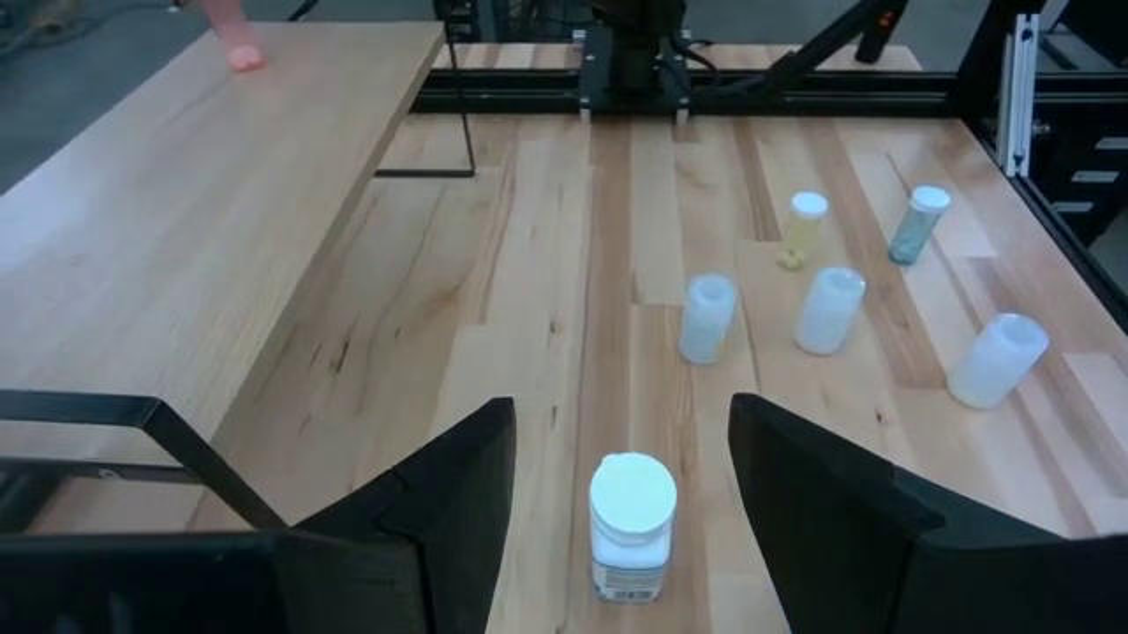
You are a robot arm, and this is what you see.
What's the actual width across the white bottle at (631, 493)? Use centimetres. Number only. 3.5
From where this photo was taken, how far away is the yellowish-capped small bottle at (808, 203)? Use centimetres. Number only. 43.1
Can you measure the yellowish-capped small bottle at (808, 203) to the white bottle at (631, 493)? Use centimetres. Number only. 28.6
